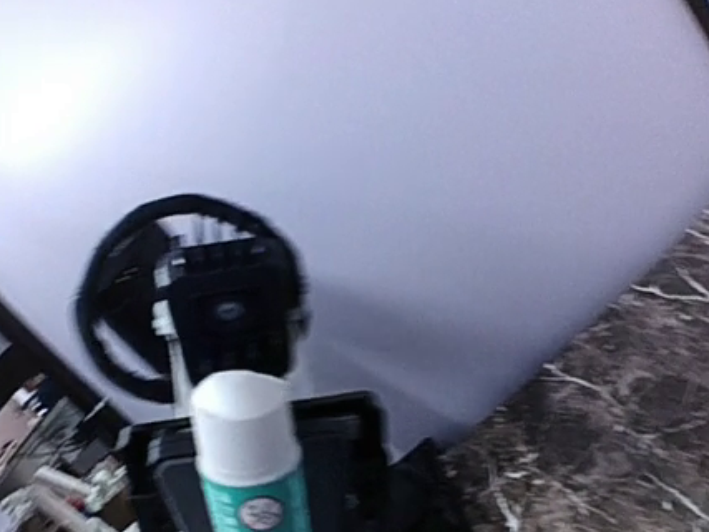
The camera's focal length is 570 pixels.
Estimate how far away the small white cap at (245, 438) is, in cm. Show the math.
True size ≈ 2.5 cm
Endpoints: (237, 371), (252, 485)
Size in pixels = √((252 − 237)² + (485 − 371)²) = 115 px
Depth = focal length × true size / size in pixels = 570 × 2.5 / 115 = 12.4 cm
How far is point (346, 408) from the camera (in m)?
0.219
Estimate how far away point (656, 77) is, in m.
0.682
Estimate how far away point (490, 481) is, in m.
0.643
